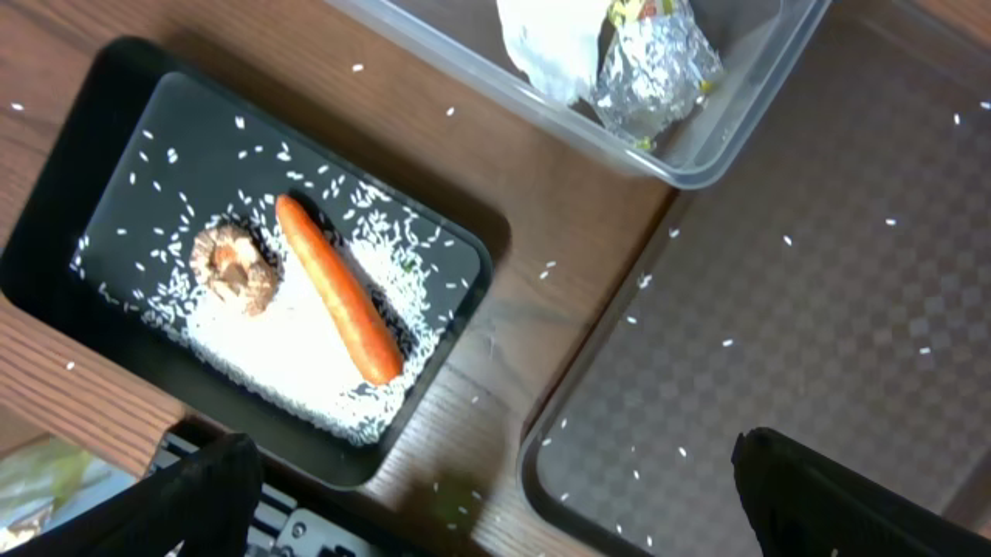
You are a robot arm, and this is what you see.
left/right distance from the fingertips to the black tray @ (x=449, y=246)
Answer:
Something like 1.3 inches to the left.
Depth estimate for the carrot @ (x=335, y=302), please.
Answer:
I'd estimate 12.9 inches.
can u tell if the carrot @ (x=335, y=302) is left or right of gripper
Answer:
Left for the carrot @ (x=335, y=302).
